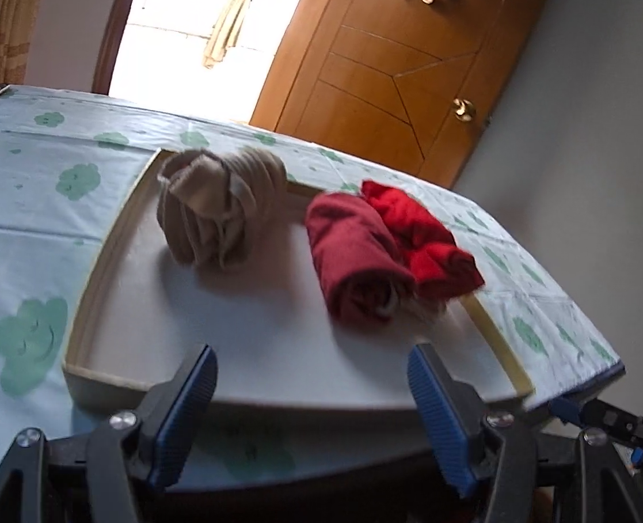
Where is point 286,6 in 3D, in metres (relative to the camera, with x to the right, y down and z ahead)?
(-0.279, -2.135, 2.378)

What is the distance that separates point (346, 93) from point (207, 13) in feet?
6.248

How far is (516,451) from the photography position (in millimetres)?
64

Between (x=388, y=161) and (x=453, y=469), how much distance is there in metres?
1.114

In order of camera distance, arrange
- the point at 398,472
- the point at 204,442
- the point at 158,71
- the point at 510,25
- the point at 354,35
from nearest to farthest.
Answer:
the point at 204,442
the point at 398,472
the point at 510,25
the point at 354,35
the point at 158,71

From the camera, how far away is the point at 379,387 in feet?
0.696

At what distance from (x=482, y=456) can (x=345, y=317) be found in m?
0.172

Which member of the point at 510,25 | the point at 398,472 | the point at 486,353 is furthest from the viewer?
the point at 510,25

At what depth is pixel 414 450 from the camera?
177 mm

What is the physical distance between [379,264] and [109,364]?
0.579 ft

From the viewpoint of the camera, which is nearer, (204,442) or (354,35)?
(204,442)

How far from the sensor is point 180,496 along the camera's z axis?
11.4 cm

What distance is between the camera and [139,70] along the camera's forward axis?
2102mm

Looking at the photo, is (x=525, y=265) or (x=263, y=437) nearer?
(x=263, y=437)

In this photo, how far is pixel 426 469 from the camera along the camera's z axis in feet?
0.592

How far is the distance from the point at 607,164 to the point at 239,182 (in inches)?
39.47

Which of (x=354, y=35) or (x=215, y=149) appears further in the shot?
(x=354, y=35)

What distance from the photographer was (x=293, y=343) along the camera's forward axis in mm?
215

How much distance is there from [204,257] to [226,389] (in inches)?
3.60

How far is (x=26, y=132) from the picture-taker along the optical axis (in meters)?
0.273

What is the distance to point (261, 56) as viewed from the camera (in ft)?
8.615

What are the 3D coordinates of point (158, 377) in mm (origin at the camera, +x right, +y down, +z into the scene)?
(-80, 57, 154)

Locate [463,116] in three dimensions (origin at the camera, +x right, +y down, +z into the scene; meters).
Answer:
(0.410, -0.415, 0.894)
